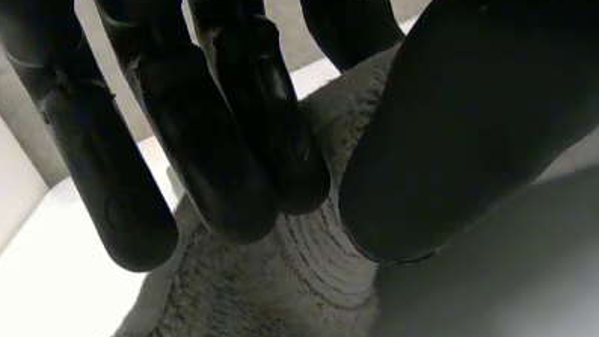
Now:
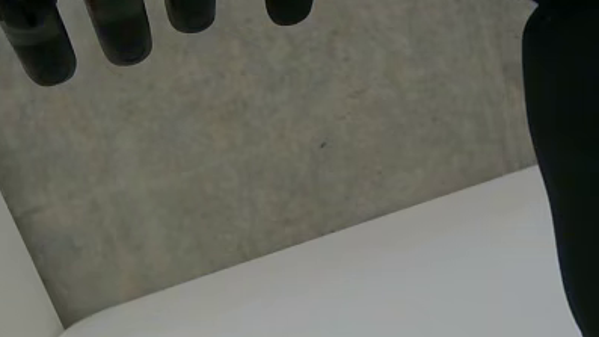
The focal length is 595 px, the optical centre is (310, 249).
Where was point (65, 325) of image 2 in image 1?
[49, 185]
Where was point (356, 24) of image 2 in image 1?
out of view
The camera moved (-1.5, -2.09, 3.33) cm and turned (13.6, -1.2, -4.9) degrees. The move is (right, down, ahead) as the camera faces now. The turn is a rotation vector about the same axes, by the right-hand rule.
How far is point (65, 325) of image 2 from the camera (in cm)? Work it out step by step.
Same point in image 1: (49, 185)
Lens distortion: small
With the camera's turn undone = (49, 185) rotated by (-13.6, 1.2, 4.9) degrees = (64, 305)
Parallax in y = 305 − 325 = -20 px
Pixels from centre = 305 − 249 = 56 px
Depth = (focal length × move down − pixels from centre × move ahead) ÷ parallax = (595 × (-2.09) − 56 × 3.33) ÷ (-20) = (-1243.55 − 186.48) ÷ (-20) = -1430.03 ÷ (-20) = 71.5 cm
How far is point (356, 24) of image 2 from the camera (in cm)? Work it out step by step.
Same point in image 1: out of view, so can't triangulate
Estimated depth ≈ 64.5 cm
